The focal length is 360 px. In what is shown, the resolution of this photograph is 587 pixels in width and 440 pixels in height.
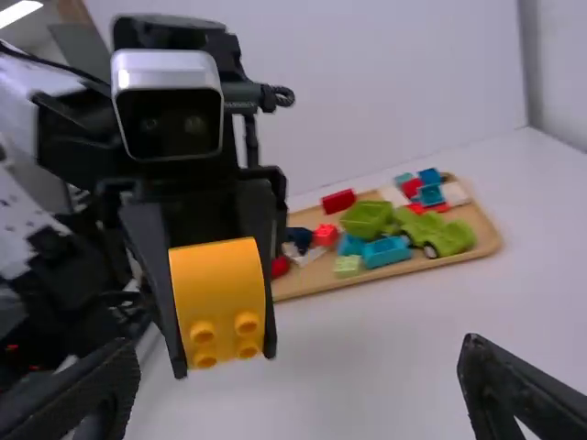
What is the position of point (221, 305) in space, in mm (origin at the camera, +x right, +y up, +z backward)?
(-26, -29, -129)

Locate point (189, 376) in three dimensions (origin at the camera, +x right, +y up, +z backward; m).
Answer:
(-0.130, -0.187, -0.441)

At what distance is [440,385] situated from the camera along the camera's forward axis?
31.7cm

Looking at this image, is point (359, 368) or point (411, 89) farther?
point (411, 89)

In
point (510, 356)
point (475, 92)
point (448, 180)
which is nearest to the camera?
point (510, 356)

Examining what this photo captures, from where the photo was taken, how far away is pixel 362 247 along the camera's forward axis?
1.700ft

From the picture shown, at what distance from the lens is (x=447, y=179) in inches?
25.16

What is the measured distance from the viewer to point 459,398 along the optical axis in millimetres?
301

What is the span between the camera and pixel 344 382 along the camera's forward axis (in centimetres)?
35.5

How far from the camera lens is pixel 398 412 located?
309 mm

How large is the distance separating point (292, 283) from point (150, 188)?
0.372 m

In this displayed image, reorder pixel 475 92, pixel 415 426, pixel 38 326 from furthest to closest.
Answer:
pixel 475 92
pixel 38 326
pixel 415 426

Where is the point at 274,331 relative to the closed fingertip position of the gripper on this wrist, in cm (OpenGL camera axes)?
(-0.9, -0.8, -4.9)

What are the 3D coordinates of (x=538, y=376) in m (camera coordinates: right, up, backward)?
(0.047, -0.029, -0.069)

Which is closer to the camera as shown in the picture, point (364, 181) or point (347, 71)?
point (347, 71)

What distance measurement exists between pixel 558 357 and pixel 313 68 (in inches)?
24.84

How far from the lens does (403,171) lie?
2.490ft

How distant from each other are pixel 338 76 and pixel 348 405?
616mm

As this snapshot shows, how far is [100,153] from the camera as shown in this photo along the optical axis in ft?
0.803

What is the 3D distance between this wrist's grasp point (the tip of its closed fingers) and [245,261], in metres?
0.047

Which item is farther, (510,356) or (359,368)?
(359,368)

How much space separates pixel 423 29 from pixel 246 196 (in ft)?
2.182

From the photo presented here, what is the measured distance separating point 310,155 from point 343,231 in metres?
0.261

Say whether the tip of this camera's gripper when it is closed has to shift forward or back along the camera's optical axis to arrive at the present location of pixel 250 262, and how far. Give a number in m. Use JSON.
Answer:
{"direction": "forward", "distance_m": 0.038}

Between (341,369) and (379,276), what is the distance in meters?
0.144

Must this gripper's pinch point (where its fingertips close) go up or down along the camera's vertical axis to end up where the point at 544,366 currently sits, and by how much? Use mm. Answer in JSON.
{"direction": "down", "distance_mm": 85}

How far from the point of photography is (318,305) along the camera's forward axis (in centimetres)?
47.3
